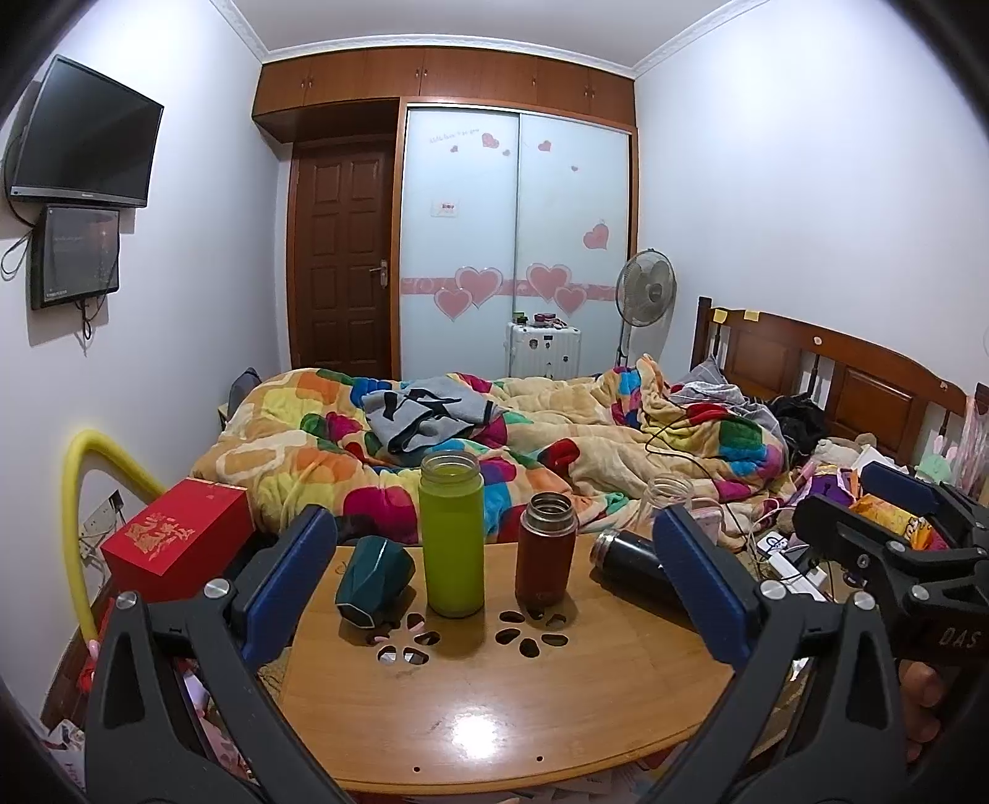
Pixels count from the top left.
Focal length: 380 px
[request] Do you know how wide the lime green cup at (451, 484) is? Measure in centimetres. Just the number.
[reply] 6.1
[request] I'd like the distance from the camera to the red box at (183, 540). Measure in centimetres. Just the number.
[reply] 38.1
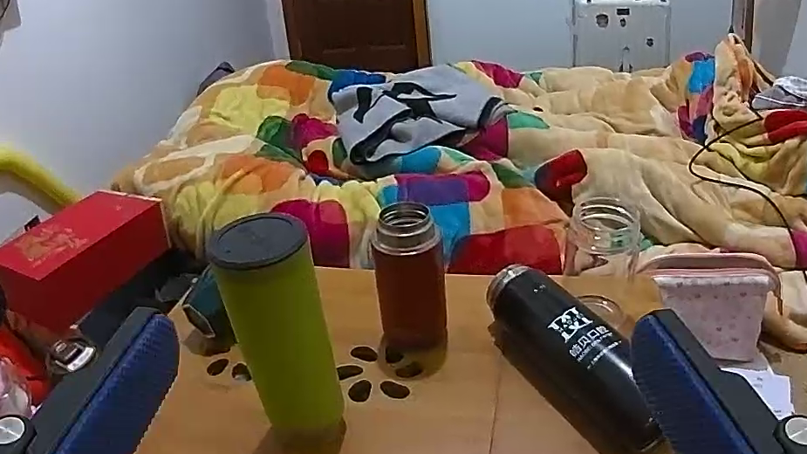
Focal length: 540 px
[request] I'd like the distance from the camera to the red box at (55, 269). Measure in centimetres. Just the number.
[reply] 60.8
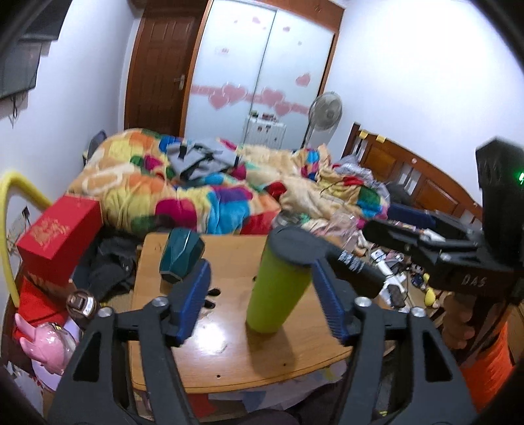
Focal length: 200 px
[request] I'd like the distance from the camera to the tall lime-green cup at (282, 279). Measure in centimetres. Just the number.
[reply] 19.6
